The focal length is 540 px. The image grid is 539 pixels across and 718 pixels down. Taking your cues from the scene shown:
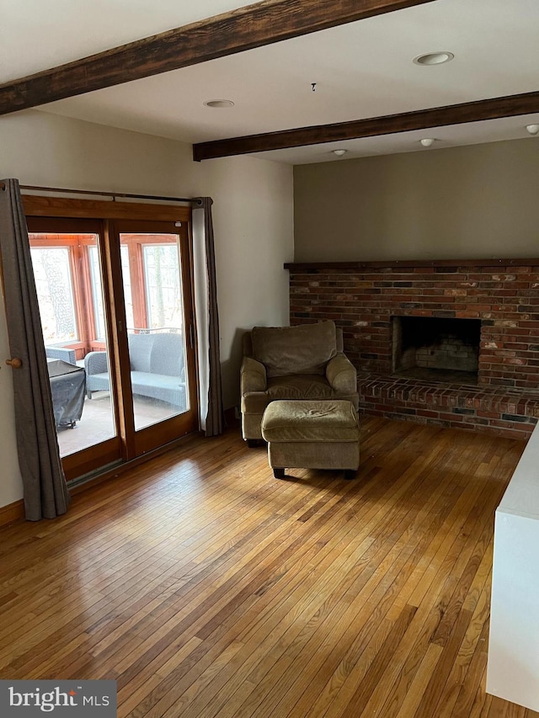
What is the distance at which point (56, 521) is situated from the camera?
331cm

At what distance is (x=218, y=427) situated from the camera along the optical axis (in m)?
4.74

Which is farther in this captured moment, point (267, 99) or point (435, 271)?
point (435, 271)

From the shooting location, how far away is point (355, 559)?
2840 millimetres

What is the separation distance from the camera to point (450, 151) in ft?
16.0

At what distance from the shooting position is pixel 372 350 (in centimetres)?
548

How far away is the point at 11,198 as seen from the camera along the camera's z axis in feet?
9.65

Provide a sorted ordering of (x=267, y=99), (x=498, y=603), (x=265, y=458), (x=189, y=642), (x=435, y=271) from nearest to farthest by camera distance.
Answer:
1. (x=498, y=603)
2. (x=189, y=642)
3. (x=267, y=99)
4. (x=265, y=458)
5. (x=435, y=271)

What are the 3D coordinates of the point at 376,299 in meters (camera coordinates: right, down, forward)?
(1.06, -0.59, 5.35)

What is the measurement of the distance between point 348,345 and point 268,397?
1642 millimetres

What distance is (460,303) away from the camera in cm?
492

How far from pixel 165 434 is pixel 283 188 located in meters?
2.85

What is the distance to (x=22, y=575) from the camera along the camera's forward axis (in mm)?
2758

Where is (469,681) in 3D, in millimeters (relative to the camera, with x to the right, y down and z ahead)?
(753, 1215, 2031)

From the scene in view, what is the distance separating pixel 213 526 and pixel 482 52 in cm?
280

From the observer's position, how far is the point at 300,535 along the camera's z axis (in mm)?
3080

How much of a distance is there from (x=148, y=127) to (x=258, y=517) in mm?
2726

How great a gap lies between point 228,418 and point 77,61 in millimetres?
3330

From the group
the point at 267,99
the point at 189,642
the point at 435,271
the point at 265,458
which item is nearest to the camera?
the point at 189,642

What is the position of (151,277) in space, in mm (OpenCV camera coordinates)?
(-924, -638, 4211)

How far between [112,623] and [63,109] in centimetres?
281

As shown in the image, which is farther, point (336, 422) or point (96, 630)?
point (336, 422)

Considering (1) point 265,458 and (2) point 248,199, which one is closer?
(1) point 265,458
